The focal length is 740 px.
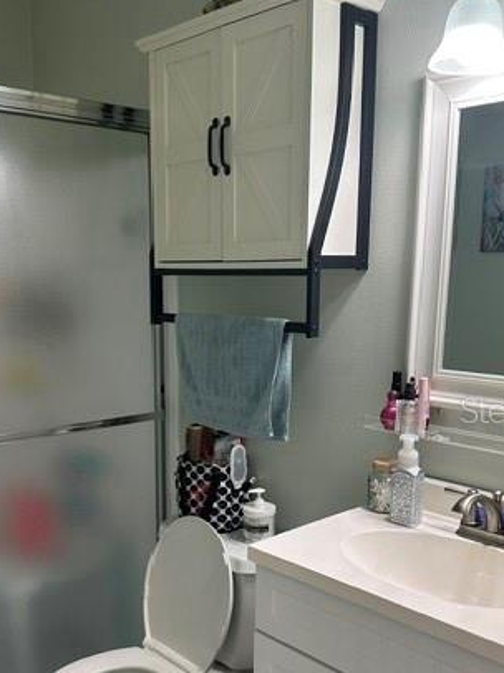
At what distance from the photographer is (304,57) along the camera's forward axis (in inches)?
67.7

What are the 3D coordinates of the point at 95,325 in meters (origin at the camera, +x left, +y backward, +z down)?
(0.49, -2.30, -0.03)

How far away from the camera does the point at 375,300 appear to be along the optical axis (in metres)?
1.88

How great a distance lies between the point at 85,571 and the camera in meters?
2.33

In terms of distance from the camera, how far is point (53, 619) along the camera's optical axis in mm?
2249

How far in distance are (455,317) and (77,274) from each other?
1.14 m

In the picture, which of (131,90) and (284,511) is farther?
(131,90)

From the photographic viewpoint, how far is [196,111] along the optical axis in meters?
1.99

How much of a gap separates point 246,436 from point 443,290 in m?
0.68

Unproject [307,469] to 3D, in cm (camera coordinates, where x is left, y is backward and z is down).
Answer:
(-16, -207, 38)

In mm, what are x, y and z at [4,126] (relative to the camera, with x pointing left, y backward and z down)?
(684, -2072, -574)

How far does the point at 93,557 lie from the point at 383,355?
1.19 metres

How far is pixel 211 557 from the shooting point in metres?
1.97

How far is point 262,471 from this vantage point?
2.19m

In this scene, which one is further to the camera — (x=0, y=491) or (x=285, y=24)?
(x=0, y=491)

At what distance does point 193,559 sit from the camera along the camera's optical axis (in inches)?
80.0

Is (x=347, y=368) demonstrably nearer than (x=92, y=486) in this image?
Yes

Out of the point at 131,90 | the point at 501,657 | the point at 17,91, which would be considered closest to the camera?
the point at 501,657

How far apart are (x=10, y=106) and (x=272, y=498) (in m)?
1.32

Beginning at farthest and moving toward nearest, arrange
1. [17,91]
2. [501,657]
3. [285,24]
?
[17,91], [285,24], [501,657]

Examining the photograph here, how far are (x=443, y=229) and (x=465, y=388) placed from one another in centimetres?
37

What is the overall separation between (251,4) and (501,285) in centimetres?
87

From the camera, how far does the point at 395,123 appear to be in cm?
181
